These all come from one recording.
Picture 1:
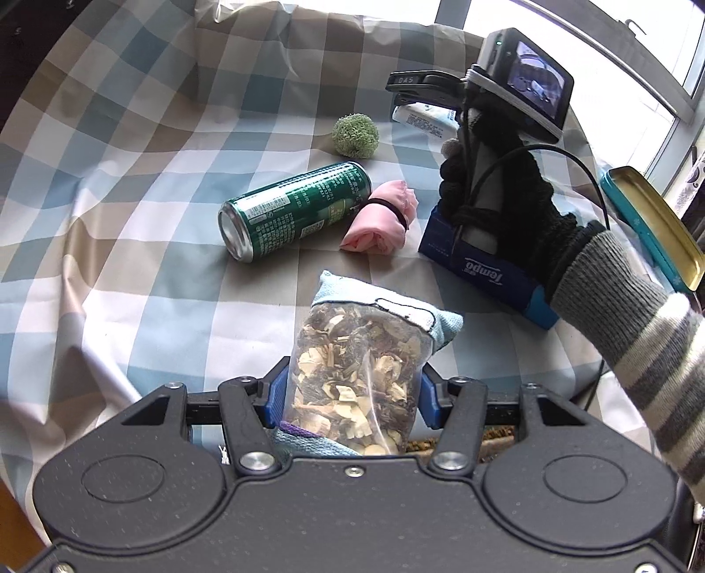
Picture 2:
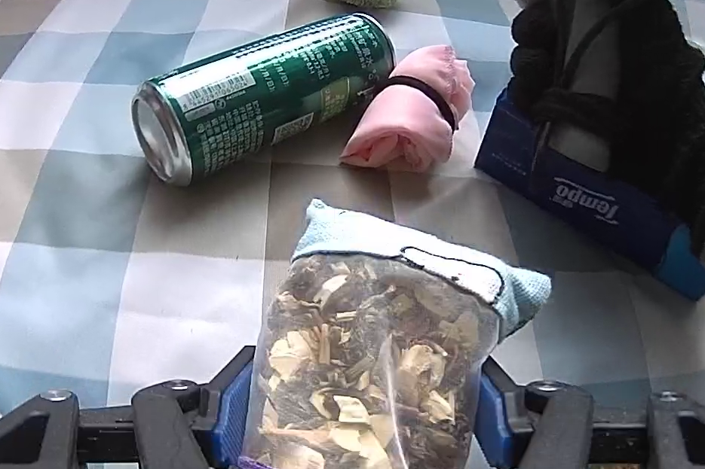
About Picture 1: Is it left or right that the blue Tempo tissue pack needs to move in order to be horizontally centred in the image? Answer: Left
